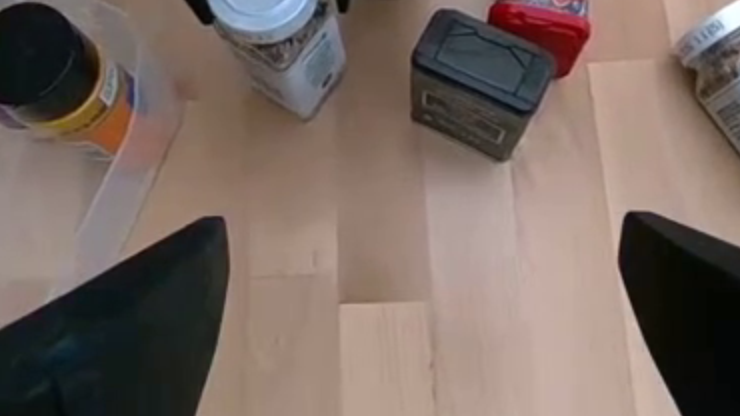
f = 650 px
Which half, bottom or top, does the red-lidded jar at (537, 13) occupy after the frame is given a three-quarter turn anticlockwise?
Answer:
bottom
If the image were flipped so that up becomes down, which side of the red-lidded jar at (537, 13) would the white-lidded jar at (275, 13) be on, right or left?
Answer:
left
